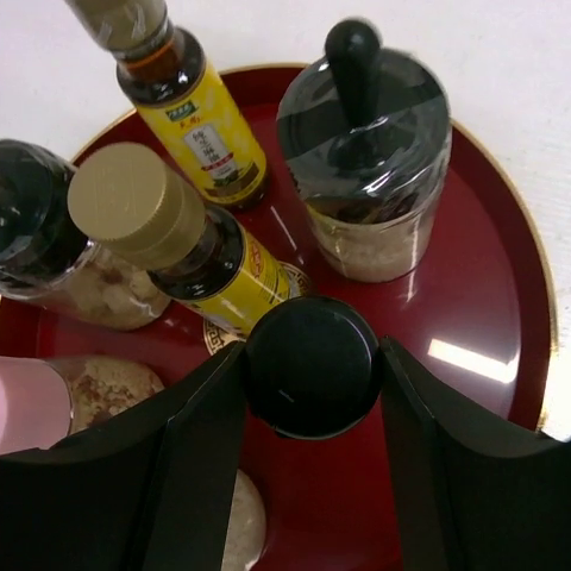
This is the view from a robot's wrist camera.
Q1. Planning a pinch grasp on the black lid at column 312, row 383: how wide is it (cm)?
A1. 3.5 centimeters

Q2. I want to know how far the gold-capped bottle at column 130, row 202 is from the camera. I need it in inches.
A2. 4.7 inches

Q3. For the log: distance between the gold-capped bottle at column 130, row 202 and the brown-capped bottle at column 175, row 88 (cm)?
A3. 8.8 centimeters

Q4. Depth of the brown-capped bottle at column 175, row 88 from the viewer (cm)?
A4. 18.4 centimeters

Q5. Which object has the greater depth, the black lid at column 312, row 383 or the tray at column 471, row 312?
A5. the tray

